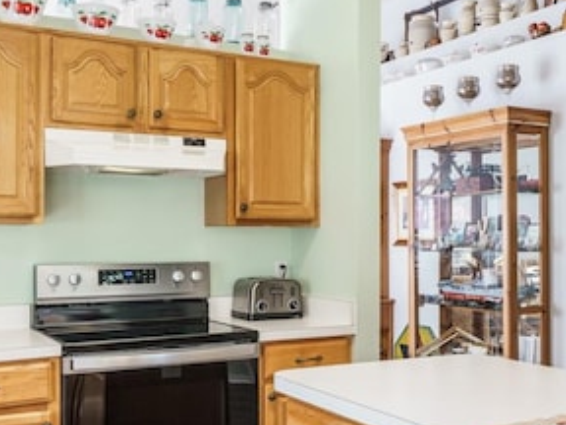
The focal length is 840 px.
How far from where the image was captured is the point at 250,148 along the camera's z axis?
3719mm

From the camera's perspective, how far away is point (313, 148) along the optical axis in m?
3.87

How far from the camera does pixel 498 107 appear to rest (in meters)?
4.83

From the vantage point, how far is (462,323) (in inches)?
186

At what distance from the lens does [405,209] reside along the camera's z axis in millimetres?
5415

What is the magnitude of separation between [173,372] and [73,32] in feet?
4.58

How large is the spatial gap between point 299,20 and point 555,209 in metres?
1.78

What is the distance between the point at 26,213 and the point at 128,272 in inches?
22.2

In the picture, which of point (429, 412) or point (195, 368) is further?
point (195, 368)

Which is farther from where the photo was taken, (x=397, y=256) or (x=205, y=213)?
(x=397, y=256)

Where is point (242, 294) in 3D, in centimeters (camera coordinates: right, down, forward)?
(-18, 37, 384)

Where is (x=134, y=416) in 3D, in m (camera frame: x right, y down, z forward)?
(-0.54, 0.74, 3.12)

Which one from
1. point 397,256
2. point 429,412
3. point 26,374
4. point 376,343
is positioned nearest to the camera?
point 429,412

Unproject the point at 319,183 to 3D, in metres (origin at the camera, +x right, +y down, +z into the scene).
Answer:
(0.17, -0.13, 3.90)

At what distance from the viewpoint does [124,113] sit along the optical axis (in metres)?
3.51

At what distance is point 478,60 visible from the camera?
17.0ft

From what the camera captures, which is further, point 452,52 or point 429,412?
point 452,52

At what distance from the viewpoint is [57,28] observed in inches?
136

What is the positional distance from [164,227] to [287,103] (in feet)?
2.59

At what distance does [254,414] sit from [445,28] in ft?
10.9

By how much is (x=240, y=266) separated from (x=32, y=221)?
3.38 feet

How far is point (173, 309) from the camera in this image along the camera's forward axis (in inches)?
151

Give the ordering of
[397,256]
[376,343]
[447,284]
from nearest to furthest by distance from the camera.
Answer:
1. [376,343]
2. [447,284]
3. [397,256]
